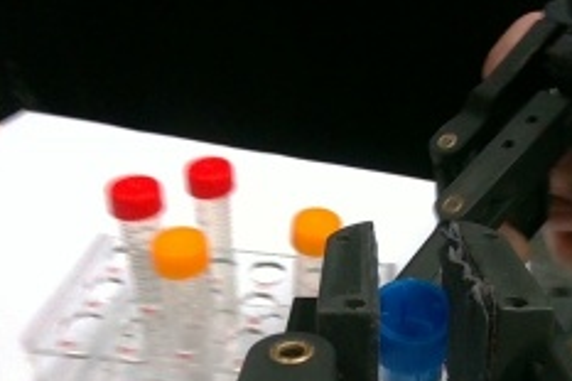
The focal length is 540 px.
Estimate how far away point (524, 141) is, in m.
0.155
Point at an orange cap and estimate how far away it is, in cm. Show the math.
Pixel: (177, 244)
Edges: (153, 253), (207, 253)
Apparent size = 207 − 153 = 54 px
Actual size ≈ 1.9 cm
Depth = focal length × actual size / apparent size = 540 × 1.9 / 54 = 19.0 cm
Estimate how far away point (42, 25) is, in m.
1.168
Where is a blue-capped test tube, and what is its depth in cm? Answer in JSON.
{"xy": [413, 298], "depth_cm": 9.2}
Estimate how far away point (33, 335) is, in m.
0.219
